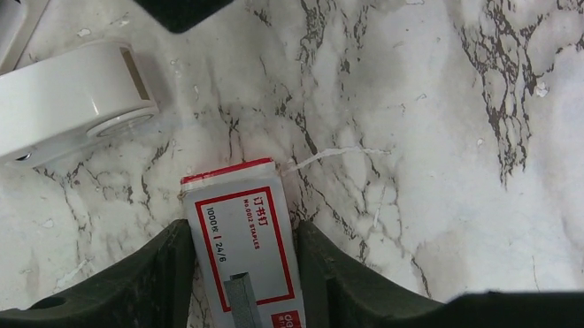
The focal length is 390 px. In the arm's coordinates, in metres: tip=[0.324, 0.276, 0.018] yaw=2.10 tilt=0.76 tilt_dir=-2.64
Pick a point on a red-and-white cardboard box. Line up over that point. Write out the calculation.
Red-and-white cardboard box: pixel (234, 196)
Spot straight below the gripper: (245, 227)
Gap right in the image ≈ -0.004 m
Gap up in the image ≈ 0.014 m
Image right, in the arm's axes = (cos(yaw), sin(yaw)) = (cos(2.10), sin(2.10)) = (-0.505, 0.863)
Image up, in the arm's axes = (-sin(yaw), cos(yaw)) = (-0.863, -0.505)
Move = gap right · image right + gap up · image up = -0.004 · (-0.505, 0.863) + 0.014 · (-0.863, -0.505) = (-0.010, -0.011) m
Goal = tip + move = (0.324, 0.276) + (-0.010, -0.011) = (0.314, 0.265) m
Distance to move = √((-0.010)² + (-0.011)²) = 0.015 m
Lined up before moving (within 0.02 m)? 0.015 < 0.02, so yes
